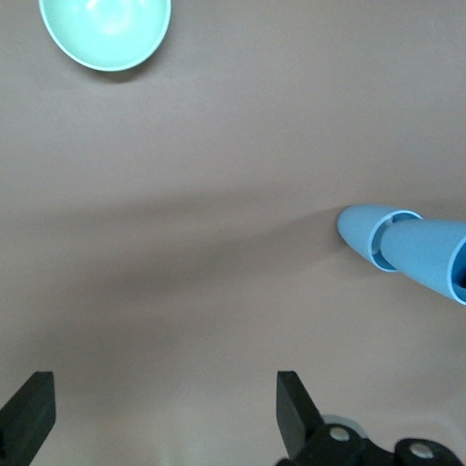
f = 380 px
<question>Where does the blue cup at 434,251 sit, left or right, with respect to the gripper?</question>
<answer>right</answer>
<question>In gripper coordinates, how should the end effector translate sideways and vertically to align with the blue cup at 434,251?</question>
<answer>right: 248 mm, then up: 30 mm</answer>
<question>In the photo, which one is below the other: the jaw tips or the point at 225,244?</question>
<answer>the jaw tips</answer>
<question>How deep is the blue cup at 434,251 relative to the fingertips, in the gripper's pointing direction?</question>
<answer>around 204 mm</answer>
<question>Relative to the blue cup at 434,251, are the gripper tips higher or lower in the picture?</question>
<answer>lower</answer>
